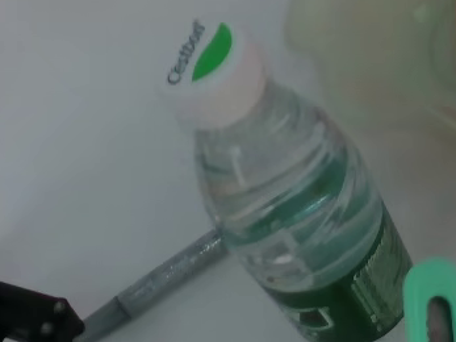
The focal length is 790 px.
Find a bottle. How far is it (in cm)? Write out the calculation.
Location: (297, 215)
Endpoints: (222, 237), (341, 132)
Span in pixels = sqrt((341 - 222)**2 + (237 - 132)**2) = 159 px
Actual span ~ 5.6 cm
Depth = focal length * actual span / span in pixels = 790 * 5.6 / 159 = 27.8 cm
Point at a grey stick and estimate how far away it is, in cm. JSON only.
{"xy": [159, 283], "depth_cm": 42.0}
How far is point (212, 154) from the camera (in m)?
0.255
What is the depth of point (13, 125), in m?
0.560
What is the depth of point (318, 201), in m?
0.270
